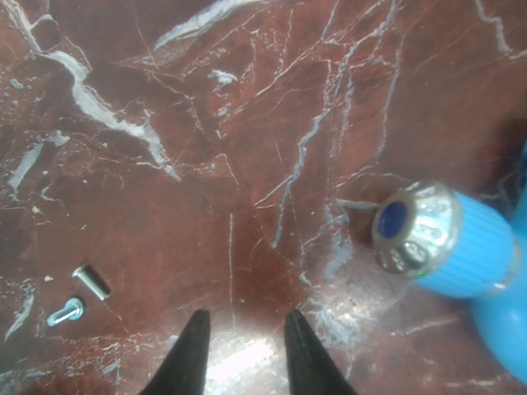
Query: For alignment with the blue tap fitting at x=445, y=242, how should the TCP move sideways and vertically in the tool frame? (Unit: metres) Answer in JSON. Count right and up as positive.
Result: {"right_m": 0.066, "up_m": 0.041}
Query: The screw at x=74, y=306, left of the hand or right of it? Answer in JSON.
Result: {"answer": "left"}
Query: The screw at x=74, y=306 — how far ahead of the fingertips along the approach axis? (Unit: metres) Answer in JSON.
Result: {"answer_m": 0.025}
